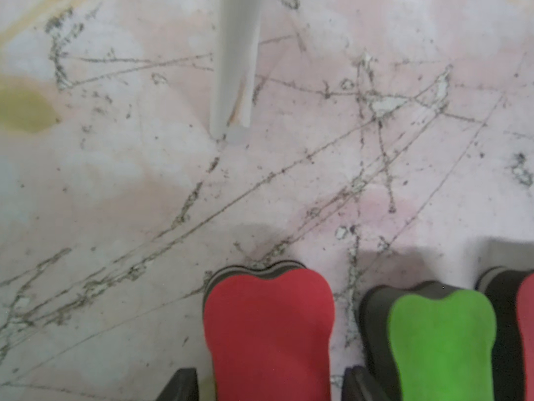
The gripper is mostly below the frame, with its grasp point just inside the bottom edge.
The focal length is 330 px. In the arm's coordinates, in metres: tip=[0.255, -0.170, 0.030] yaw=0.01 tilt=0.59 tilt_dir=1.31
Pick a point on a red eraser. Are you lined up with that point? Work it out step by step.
Red eraser: at (268, 322)
Spot straight below the gripper: (271, 386)
Error right in the picture ~ -0.002 m
Error up in the picture ~ 0.018 m
Picture right, in the arm's axes = (cos(yaw), sin(yaw)) = (cos(0.01), sin(0.01)) = (1.000, 0.010)
Picture up, in the arm's axes = (-sin(yaw), cos(yaw)) = (-0.010, 1.000)
Move = error right * picture right + error up * picture up = -0.002 * (1.000, 0.010) + 0.018 * (-0.010, 1.000) = (-0.002, 0.018) m
New position = tip + move = (0.255, -0.170) + (-0.002, 0.018) = (0.253, -0.152) m
Length of the move = sqrt((-0.002)**2 + 0.018**2) = 0.018 m
Lined up (within 0.02 m)? 0.018 < 0.02, so yes
